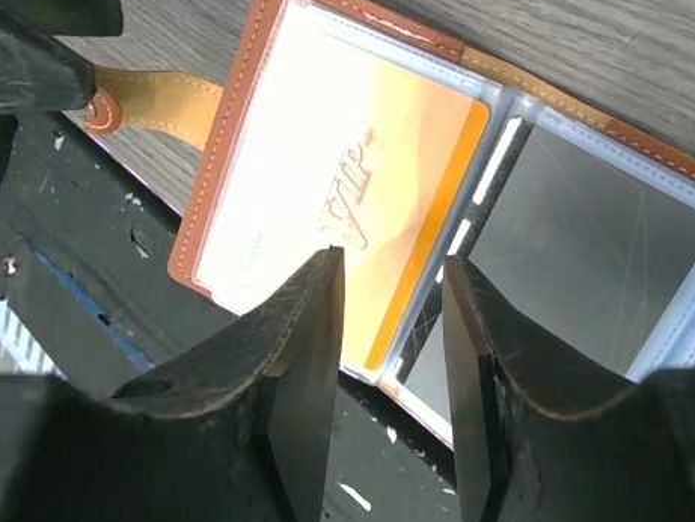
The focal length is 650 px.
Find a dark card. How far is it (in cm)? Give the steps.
Location: (593, 239)
Edges: (499, 197), (669, 300)
Size in the image = √((669 − 499)² + (300 − 197)²) = 199 px
True size ≈ 4.6 cm
Distance from the camera = focal length × true size / size in the image = 650 × 4.6 / 199 = 15.0 cm
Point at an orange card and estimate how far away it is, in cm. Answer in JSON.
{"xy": [361, 187], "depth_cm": 17.5}
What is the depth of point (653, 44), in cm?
15.1
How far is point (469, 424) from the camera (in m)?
0.092
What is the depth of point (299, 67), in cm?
17.4
